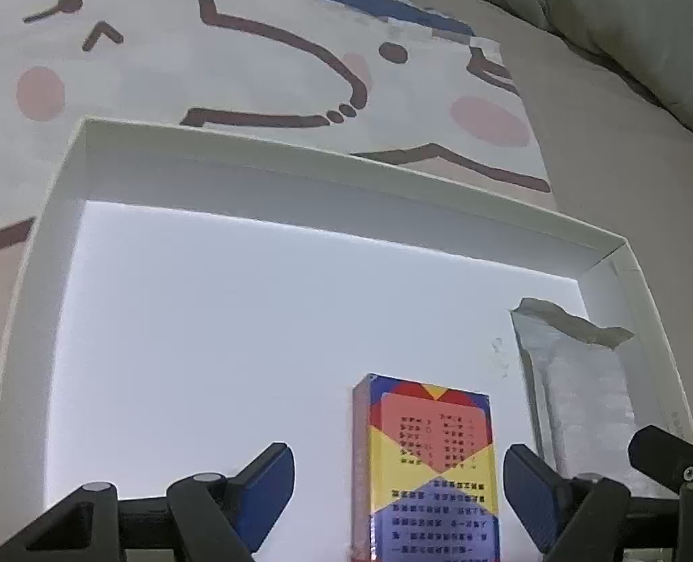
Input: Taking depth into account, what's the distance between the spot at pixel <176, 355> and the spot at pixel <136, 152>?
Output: 8.9 cm
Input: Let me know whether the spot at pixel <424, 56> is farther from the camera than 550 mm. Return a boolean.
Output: false
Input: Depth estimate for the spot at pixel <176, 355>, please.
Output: 19.9 cm
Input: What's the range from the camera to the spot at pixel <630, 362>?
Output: 27.9 cm
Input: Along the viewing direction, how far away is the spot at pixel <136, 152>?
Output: 20.3 cm
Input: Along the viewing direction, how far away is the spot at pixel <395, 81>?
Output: 36.8 cm
